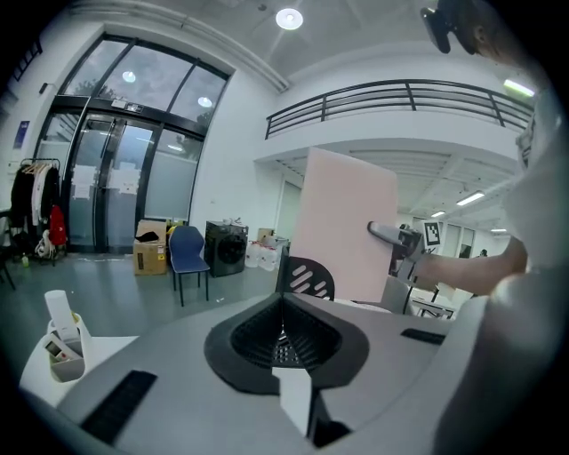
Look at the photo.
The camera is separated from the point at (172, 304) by 116.9 centimetres.
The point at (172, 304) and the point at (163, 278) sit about 59.7 centimetres from each other.
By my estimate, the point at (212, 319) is 118.3 centimetres from the camera.
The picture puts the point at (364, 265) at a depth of 25.9 centimetres.
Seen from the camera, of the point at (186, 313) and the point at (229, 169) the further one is the point at (229, 169).
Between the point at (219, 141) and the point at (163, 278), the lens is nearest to the point at (163, 278).
